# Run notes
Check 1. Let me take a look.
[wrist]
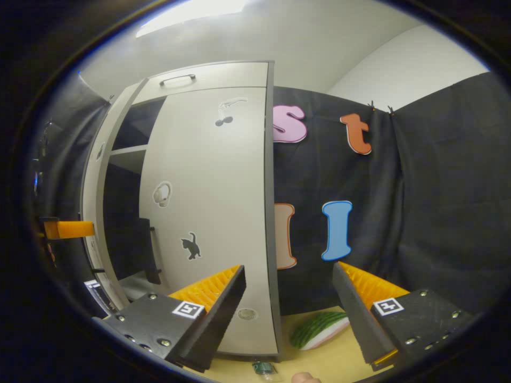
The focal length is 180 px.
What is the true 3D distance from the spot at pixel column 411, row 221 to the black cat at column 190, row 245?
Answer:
roughly 951 mm
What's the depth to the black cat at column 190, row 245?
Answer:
roughly 278 mm
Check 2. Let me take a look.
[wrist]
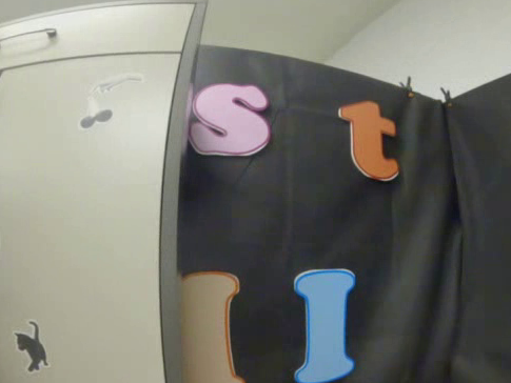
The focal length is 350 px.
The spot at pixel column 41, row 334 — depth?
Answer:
roughly 248 mm
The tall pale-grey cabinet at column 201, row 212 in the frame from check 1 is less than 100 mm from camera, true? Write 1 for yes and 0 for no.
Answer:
0
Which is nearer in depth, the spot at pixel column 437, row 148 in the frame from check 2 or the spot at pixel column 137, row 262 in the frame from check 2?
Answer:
the spot at pixel column 137, row 262 in the frame from check 2
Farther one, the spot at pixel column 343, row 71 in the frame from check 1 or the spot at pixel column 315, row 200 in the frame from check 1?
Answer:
the spot at pixel column 343, row 71 in the frame from check 1
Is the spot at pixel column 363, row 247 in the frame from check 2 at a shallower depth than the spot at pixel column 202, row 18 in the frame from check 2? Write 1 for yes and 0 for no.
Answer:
0
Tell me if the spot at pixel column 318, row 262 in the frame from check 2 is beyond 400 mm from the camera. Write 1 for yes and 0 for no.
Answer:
1
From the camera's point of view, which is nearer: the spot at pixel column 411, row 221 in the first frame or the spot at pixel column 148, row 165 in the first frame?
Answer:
the spot at pixel column 148, row 165 in the first frame
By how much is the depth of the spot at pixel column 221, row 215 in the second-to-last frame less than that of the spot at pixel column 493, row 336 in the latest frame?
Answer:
336 mm
